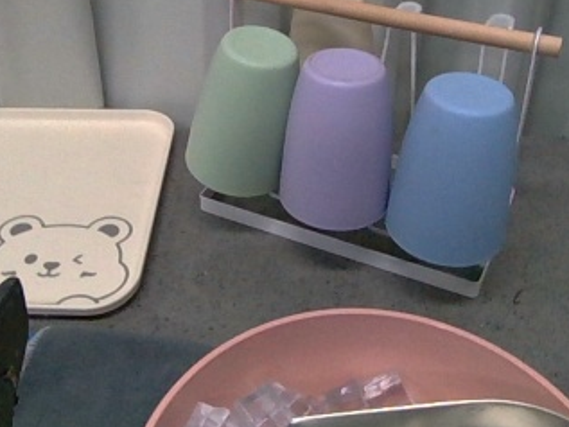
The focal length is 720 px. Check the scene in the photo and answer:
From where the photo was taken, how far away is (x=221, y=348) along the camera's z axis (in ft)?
1.122

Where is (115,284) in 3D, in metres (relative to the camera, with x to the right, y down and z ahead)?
(-0.122, 0.050, 0.517)

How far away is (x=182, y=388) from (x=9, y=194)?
1.148 ft

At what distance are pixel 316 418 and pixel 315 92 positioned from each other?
0.204 metres

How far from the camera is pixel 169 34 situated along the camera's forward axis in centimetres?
64.4

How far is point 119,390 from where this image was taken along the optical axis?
16.86 inches

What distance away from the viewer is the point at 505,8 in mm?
636

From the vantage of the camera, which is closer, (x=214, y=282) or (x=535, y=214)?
(x=214, y=282)

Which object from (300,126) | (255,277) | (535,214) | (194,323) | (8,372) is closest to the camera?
(8,372)

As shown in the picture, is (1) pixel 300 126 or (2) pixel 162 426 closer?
(2) pixel 162 426

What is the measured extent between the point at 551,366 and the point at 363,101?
210mm

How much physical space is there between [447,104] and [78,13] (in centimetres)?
37.3

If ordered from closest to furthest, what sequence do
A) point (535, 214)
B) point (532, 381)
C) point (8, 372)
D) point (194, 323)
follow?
1. point (8, 372)
2. point (532, 381)
3. point (194, 323)
4. point (535, 214)

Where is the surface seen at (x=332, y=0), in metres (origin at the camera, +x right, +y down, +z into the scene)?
(0.036, -0.157, 0.516)

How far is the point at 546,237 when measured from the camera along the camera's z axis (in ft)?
1.919

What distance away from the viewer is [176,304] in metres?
0.510

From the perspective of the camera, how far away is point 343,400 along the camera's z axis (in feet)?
1.178

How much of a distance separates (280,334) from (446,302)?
20.2cm

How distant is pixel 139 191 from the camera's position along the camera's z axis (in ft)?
2.009

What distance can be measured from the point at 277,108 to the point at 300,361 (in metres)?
0.181

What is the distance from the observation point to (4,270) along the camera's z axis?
52.8 centimetres

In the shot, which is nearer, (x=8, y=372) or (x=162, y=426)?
(x=8, y=372)

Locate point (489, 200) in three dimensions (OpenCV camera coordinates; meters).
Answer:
(0.124, -0.009, 0.442)
